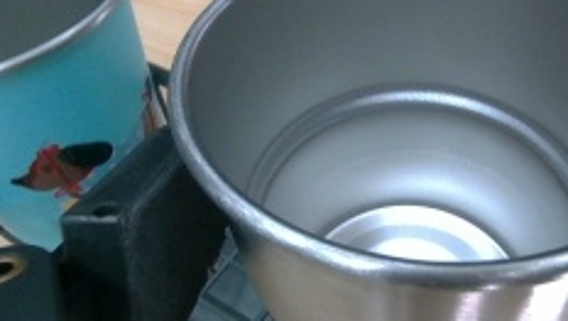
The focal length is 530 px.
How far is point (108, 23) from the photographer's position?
0.160m

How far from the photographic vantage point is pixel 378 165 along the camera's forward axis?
0.132 m

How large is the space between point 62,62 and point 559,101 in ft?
0.416

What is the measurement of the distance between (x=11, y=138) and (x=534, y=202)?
140mm

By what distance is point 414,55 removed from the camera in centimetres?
11.5

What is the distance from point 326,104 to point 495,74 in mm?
38

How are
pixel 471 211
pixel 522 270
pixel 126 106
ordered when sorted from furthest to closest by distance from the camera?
pixel 126 106, pixel 471 211, pixel 522 270

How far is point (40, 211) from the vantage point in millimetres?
188

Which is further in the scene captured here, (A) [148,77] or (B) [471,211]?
(A) [148,77]

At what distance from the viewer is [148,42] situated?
0.429 metres

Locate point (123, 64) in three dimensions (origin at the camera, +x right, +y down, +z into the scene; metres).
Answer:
(-0.049, -0.030, 0.174)

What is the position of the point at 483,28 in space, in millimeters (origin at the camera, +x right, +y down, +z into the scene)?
(41, -27, 103)

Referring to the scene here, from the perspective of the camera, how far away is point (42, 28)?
0.696ft

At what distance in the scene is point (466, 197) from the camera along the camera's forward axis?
0.129m

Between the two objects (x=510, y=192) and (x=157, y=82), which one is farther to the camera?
(x=157, y=82)

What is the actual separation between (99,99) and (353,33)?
0.303 feet

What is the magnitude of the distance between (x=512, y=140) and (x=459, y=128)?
0.013 m

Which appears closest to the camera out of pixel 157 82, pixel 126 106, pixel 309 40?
pixel 309 40

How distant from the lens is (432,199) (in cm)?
13.4

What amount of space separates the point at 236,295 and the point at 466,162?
0.143m

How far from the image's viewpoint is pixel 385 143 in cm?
12.8

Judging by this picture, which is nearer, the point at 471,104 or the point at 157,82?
the point at 471,104

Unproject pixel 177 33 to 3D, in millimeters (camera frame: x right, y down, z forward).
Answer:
(-82, -101, 432)
